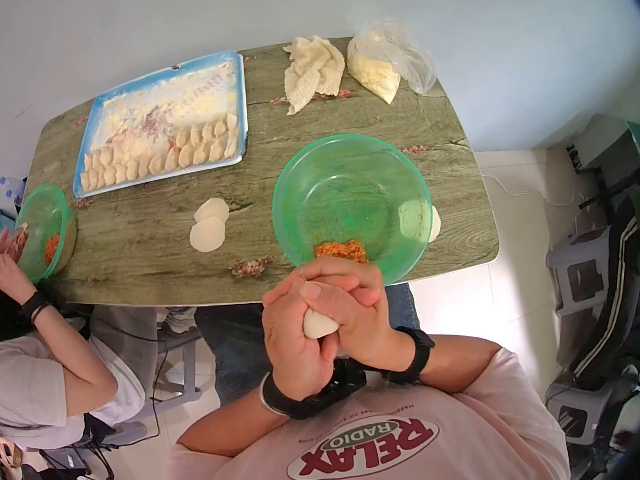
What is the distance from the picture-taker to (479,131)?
3.844 ft

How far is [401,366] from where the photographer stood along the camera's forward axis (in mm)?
243

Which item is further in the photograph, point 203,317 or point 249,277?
point 203,317

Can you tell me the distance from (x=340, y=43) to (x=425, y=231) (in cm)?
50.2

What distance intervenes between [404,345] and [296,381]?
0.347ft

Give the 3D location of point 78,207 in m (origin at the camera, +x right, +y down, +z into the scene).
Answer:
(-0.548, -0.063, 0.461)

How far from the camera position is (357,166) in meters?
0.471

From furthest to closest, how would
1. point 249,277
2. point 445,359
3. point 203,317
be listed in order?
point 203,317 → point 249,277 → point 445,359

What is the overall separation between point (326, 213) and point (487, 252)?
0.321 m

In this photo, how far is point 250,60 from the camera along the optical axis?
0.552m

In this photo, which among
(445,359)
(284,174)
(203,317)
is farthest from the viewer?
(203,317)

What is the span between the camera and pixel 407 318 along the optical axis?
1.854 feet

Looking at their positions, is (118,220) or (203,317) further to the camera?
(203,317)

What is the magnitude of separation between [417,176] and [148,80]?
2.166ft

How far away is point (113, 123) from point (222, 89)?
29.4cm

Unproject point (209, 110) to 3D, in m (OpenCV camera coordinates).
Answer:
(-0.226, -0.273, 0.506)

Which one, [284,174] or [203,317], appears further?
[203,317]

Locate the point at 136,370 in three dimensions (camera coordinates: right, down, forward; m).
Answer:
(-0.426, 0.336, 0.520)

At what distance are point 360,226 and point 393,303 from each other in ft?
0.684

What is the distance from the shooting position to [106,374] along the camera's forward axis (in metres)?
0.344

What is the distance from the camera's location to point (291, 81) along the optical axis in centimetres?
52.4

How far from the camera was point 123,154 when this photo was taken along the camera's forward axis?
0.480 metres

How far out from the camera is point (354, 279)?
0.717 ft
